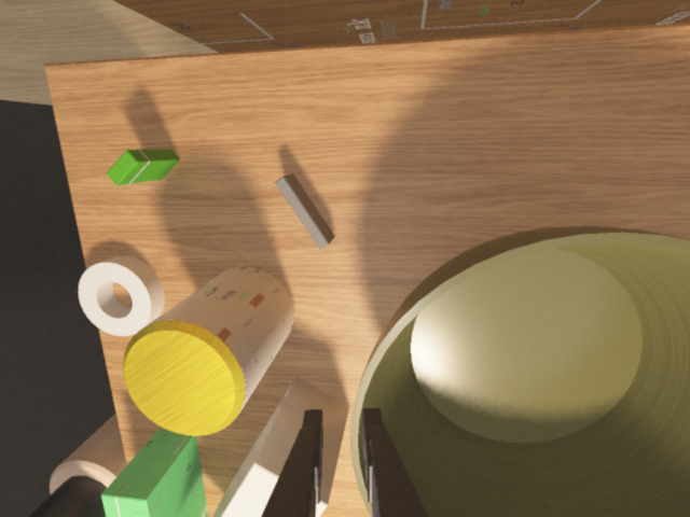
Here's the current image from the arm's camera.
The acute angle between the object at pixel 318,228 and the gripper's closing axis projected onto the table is 57°.
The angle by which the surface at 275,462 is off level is 90°.
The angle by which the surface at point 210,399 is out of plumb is 90°.
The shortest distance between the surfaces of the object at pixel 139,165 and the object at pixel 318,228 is 8.2cm.
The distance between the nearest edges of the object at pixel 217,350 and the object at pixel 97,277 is 4.0cm.
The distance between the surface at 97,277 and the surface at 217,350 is 17.0cm.
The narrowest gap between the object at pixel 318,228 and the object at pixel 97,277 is 13.9cm.
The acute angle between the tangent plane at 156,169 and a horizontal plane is 90°.
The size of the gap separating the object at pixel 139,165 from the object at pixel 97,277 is 7.3cm.
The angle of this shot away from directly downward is 18°.
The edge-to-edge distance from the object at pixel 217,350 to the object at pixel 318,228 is 4.9cm.
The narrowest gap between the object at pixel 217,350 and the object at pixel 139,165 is 8.5cm.
